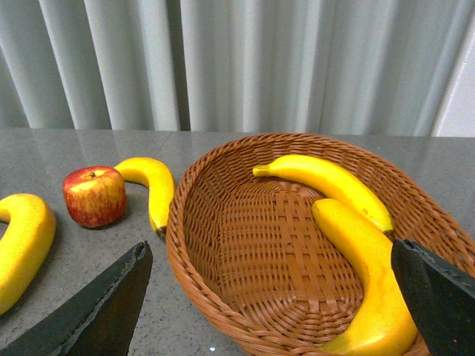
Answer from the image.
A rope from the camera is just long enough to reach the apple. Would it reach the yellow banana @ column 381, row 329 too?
yes
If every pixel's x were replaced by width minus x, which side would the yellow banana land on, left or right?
left
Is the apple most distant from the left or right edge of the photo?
right
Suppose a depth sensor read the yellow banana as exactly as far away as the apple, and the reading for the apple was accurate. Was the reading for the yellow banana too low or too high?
too high
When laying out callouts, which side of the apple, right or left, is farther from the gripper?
left
